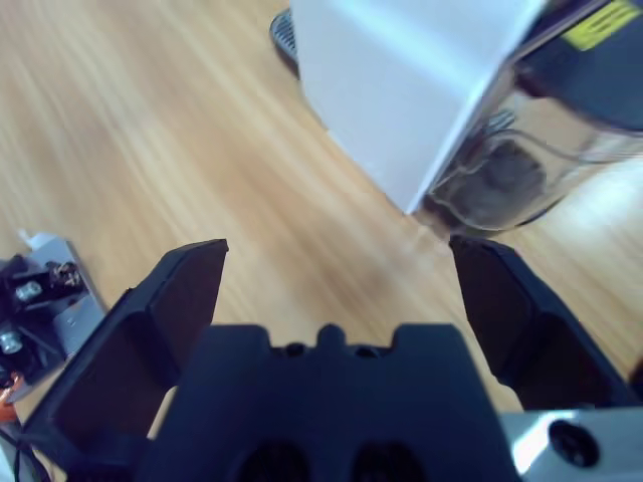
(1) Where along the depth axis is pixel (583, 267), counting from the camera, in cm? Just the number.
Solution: 27.1
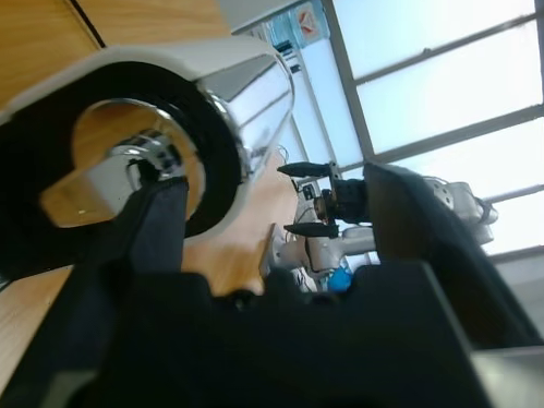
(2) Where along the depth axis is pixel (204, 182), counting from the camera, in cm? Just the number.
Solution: 15.5
